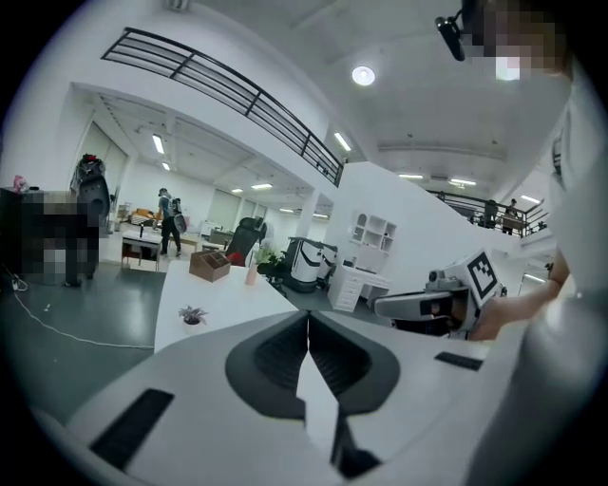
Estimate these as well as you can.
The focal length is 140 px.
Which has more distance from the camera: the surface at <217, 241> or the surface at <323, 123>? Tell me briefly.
the surface at <217, 241>

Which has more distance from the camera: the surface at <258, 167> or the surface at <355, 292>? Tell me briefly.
the surface at <258, 167>

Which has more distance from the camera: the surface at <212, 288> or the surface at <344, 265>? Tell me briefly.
the surface at <344, 265>

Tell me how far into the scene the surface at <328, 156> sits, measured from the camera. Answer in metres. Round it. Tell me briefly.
Roughly 3.9 m.

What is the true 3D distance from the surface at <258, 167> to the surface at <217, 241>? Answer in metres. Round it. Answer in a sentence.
I'd say 2.7 m.

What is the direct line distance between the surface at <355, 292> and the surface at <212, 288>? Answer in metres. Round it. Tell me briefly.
approx 2.4 m

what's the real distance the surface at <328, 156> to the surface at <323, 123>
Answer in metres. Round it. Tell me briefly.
roughly 1.0 m

